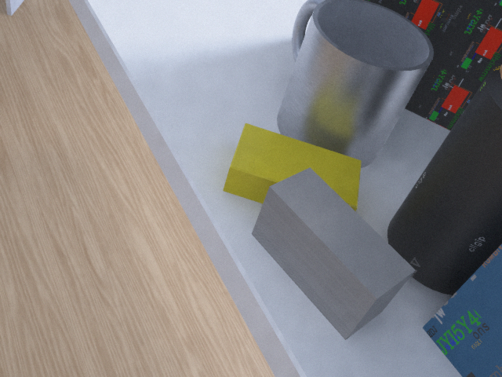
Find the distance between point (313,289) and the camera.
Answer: 29.2 centimeters.
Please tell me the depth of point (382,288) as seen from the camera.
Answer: 26.1 centimeters.
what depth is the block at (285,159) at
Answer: 33.7 centimeters.
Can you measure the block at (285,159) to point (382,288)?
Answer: 10.9 centimeters.
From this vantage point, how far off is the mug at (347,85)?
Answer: 32.9 centimeters.
